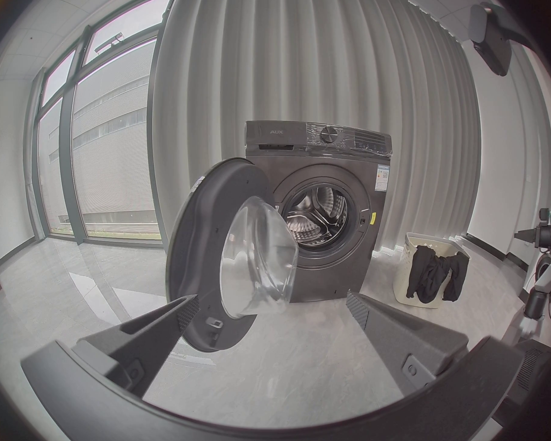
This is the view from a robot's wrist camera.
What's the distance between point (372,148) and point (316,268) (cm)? 55.9 cm
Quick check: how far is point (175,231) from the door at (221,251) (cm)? 8.3 cm
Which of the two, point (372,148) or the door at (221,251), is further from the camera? Point (372,148)
